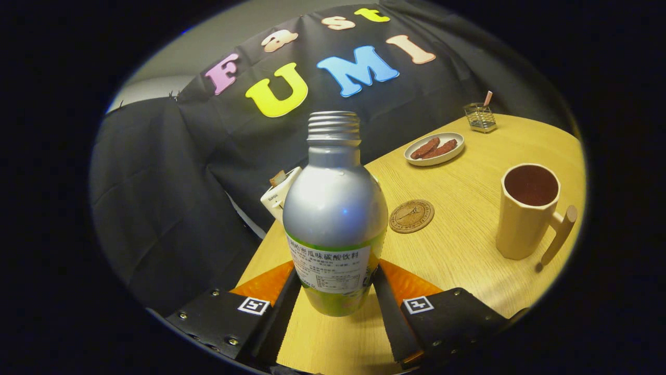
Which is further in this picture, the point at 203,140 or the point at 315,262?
the point at 203,140

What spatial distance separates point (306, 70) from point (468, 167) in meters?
0.83

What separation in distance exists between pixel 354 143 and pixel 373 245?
0.06m

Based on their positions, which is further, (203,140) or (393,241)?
(203,140)

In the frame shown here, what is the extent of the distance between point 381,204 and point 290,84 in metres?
0.86

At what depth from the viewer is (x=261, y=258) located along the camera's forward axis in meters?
0.47

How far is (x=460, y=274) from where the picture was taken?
159mm

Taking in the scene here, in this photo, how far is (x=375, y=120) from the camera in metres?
0.71

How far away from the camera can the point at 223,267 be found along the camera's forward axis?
0.62 meters

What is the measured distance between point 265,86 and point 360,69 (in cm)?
48.1

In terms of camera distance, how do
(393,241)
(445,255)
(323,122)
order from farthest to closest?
(393,241)
(445,255)
(323,122)

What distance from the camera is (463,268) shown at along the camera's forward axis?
16.4cm

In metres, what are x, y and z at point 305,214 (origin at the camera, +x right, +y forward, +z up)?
(-0.016, 0.082, -0.012)

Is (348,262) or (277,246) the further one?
(277,246)

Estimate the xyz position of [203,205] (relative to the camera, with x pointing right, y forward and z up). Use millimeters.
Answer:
(-663, 646, -63)

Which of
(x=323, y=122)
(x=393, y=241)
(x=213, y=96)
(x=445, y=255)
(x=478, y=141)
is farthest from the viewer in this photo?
(x=213, y=96)

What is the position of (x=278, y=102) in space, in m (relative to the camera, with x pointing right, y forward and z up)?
(-0.290, 0.672, 0.507)

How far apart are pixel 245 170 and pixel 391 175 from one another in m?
0.71

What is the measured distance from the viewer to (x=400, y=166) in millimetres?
525

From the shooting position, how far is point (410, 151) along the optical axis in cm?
54.2

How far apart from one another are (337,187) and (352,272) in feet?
0.20

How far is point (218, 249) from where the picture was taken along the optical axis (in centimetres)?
63.9

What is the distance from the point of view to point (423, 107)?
67.4 centimetres
